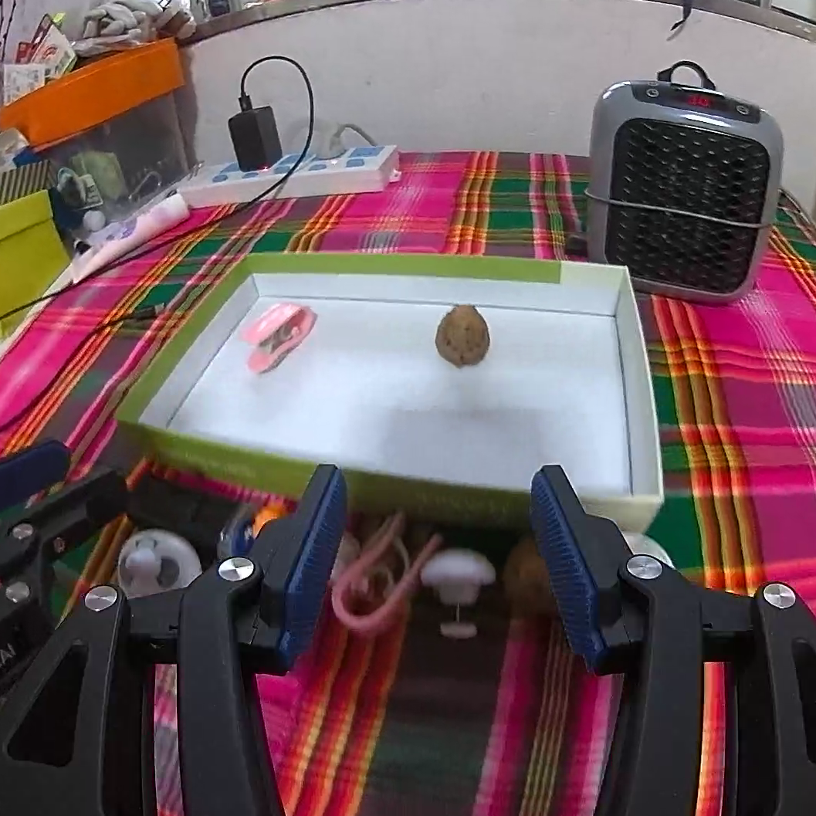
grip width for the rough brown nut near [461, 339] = 2.8 cm
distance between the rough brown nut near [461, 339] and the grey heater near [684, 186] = 15.1 cm
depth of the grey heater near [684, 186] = 22.4 cm
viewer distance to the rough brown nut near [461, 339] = 22.9 cm
